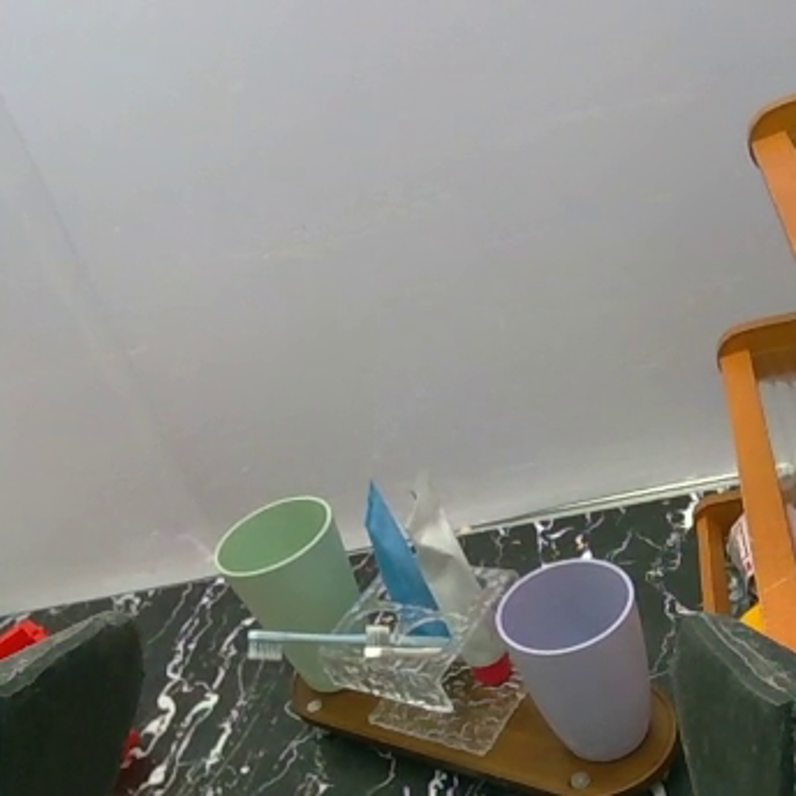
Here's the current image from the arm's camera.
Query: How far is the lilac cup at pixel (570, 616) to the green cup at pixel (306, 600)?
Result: My estimate is 18.4 centimeters.
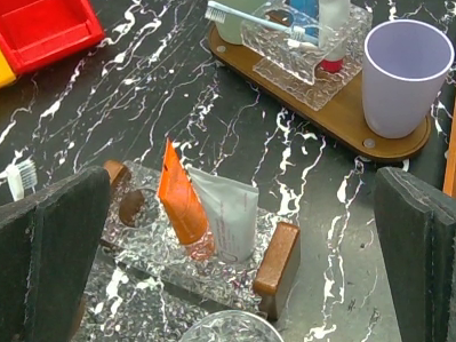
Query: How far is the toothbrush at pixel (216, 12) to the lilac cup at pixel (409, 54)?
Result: My estimate is 19.0 centimeters.
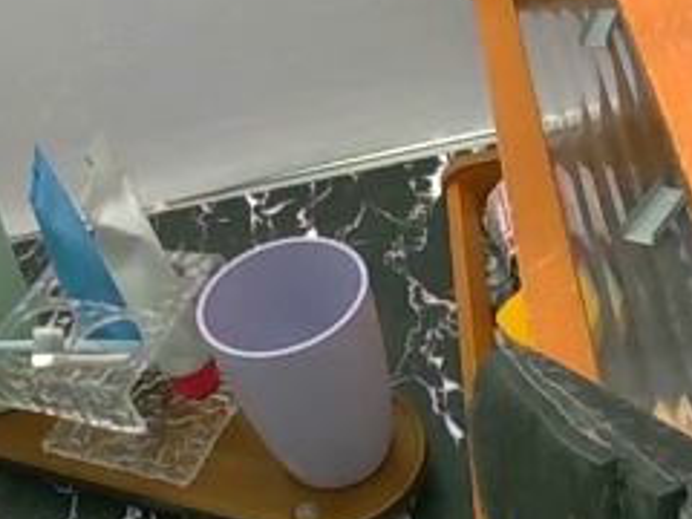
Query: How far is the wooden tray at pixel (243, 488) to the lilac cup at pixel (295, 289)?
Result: My estimate is 10.7 centimeters.
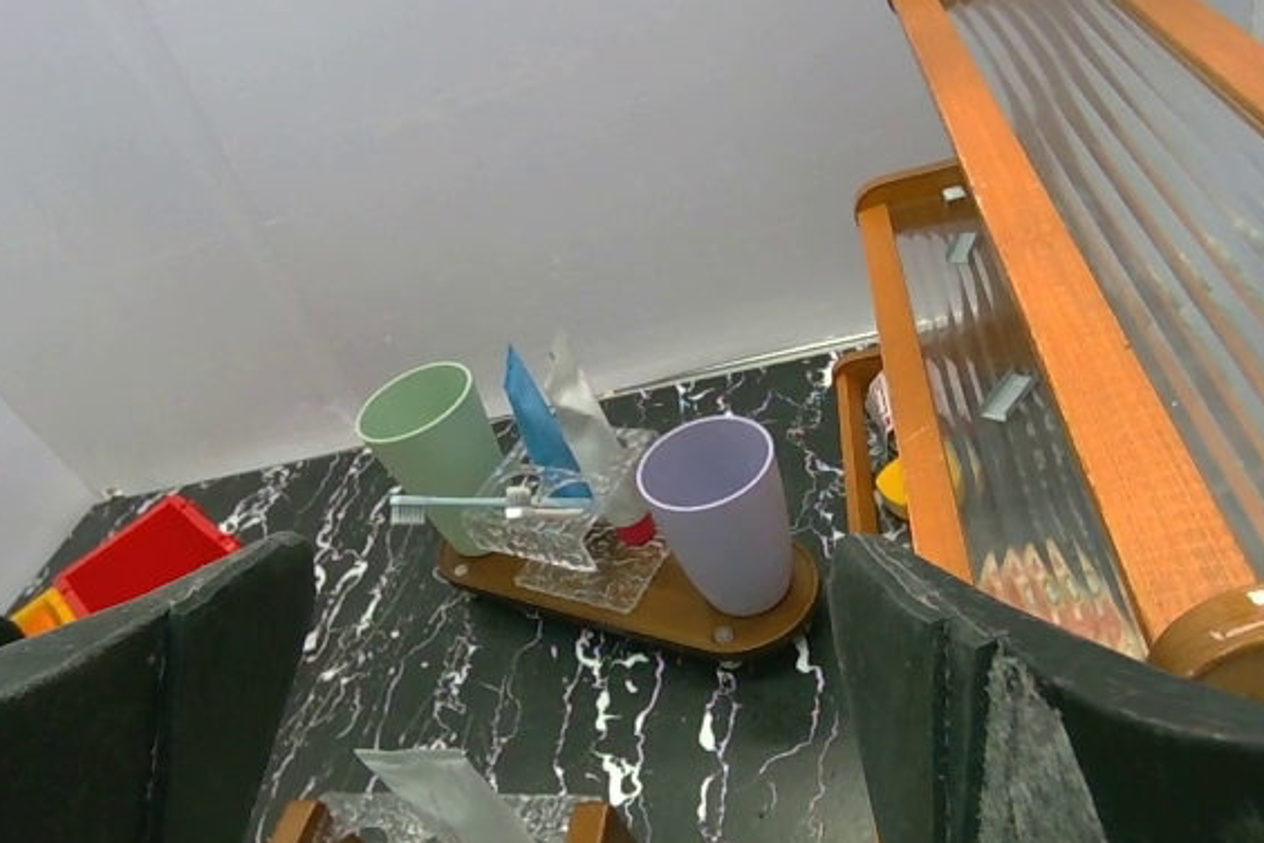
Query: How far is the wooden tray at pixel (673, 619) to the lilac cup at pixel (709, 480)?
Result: My estimate is 9.3 centimeters.
